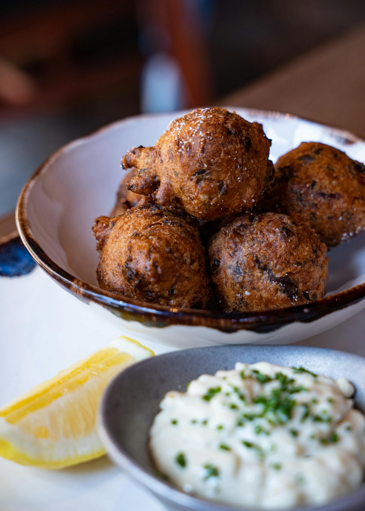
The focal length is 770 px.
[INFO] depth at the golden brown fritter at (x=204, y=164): 29.8 centimeters
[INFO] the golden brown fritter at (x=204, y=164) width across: 4.5 centimeters
